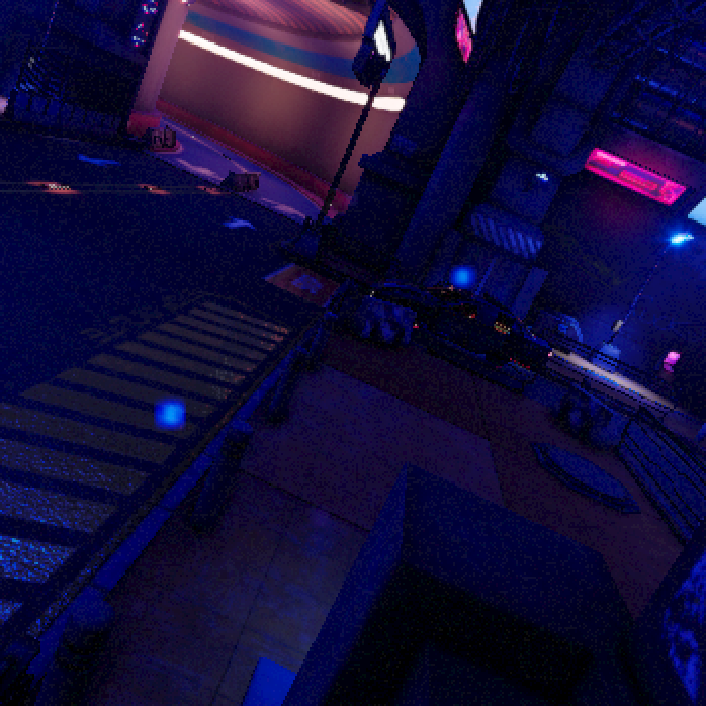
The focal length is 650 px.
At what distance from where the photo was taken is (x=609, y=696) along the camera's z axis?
152cm

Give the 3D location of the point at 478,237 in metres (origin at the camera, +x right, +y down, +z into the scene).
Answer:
(4.72, -4.39, 24.48)

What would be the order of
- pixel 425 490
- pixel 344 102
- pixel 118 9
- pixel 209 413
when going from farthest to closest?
1. pixel 344 102
2. pixel 118 9
3. pixel 209 413
4. pixel 425 490

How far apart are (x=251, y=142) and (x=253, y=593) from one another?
196 feet

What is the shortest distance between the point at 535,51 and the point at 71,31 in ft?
60.8

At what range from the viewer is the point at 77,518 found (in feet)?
18.6

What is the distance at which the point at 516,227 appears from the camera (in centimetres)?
2424

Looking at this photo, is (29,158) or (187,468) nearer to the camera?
(187,468)

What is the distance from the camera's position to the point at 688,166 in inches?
986

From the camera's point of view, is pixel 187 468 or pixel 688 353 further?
pixel 688 353

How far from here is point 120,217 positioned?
1664 cm

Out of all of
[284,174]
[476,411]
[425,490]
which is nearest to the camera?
[425,490]

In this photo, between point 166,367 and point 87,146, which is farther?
point 87,146

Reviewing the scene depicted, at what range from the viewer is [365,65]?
53.5 ft

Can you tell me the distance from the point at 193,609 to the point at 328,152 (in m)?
50.3

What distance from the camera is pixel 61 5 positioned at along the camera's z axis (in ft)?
85.6

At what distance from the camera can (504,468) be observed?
11006mm

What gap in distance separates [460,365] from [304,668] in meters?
14.3

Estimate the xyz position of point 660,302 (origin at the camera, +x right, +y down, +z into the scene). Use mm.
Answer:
(12876, -2166, 27445)

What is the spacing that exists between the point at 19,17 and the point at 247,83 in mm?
37944

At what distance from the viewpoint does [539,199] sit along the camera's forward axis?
79.2 feet

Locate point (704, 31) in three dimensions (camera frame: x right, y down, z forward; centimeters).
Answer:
(1184, -1087, 2181)

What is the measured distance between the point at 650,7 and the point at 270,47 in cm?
4913
